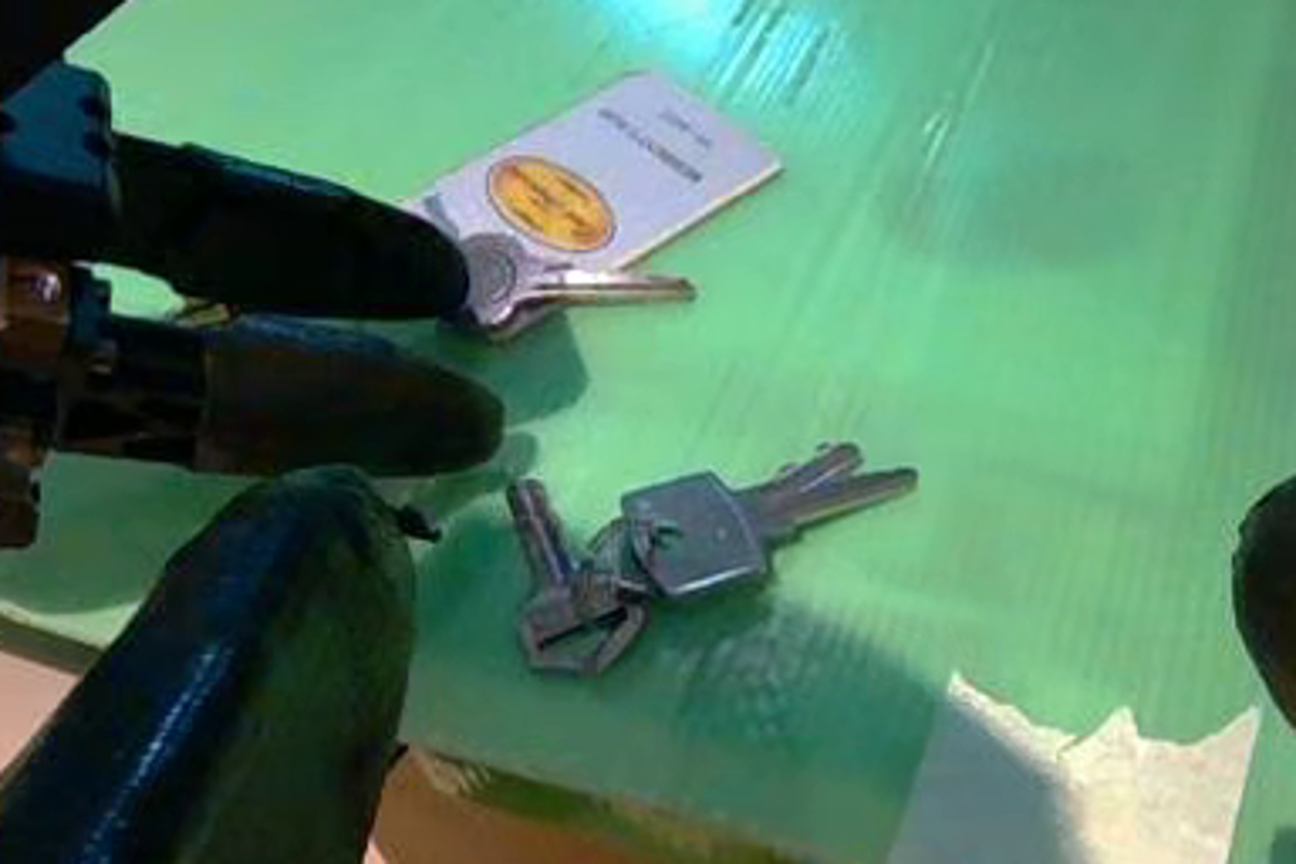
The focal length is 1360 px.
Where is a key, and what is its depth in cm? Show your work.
Pixel: (703, 534)
Endpoints: (631, 551), (917, 484)
Size in the image = √((917 - 631)² + (551 - 484)²) = 294 px
True size ≈ 5.0 cm
Depth = focal length · true size / size in the image = 1360 · 5.0 / 294 = 23.1 cm
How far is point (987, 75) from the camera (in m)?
0.311
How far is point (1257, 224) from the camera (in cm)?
26.9
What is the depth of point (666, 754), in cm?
20.4
